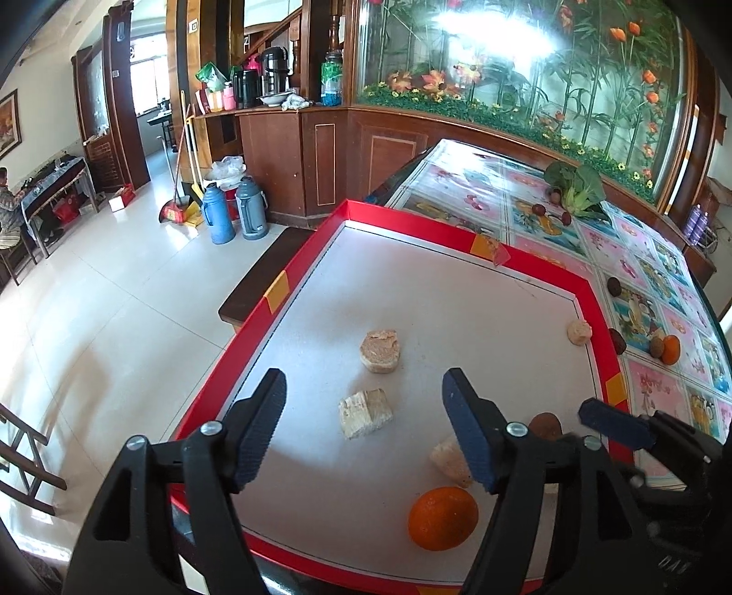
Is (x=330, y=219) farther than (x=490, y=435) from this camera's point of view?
Yes

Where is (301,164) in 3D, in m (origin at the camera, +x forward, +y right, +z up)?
(1.315, -0.319, 0.709)

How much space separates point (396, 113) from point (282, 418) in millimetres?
1360

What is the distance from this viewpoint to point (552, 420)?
4.92 inches

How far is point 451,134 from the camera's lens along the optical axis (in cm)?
108.3

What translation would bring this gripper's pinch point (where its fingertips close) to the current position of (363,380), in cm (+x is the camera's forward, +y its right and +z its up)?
(2.9, 0.0, -1.1)

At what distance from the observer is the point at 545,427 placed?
0.123 meters

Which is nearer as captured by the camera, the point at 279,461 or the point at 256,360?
the point at 279,461

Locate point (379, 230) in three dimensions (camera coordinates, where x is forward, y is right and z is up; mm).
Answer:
(258, 15, 67)

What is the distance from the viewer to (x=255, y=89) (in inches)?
44.61

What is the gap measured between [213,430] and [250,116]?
1592 millimetres

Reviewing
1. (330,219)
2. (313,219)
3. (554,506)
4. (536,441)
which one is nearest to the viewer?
(536,441)

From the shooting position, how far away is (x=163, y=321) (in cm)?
107.0

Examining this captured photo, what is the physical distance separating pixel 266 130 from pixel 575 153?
5.121 ft

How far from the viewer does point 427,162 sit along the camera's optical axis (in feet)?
1.439

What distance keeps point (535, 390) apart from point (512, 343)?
0.041 m

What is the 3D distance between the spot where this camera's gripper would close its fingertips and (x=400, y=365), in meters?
0.045

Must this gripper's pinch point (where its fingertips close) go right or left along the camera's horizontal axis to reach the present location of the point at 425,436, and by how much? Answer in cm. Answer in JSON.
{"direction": "right", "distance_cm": 3.4}

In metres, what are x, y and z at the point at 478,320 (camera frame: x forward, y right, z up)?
(0.201, 0.087, -0.014)

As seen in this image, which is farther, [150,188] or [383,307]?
[150,188]

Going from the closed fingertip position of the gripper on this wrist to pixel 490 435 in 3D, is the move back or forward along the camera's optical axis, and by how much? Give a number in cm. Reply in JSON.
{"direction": "back", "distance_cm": 5.9}

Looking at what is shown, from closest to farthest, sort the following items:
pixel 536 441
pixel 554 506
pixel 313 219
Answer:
1. pixel 536 441
2. pixel 554 506
3. pixel 313 219

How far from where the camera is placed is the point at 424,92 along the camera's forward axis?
1035mm

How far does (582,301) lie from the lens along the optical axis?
0.724ft

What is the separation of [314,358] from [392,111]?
132.3cm

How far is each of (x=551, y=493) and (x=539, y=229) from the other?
0.344 metres

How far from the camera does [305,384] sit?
6.06 inches
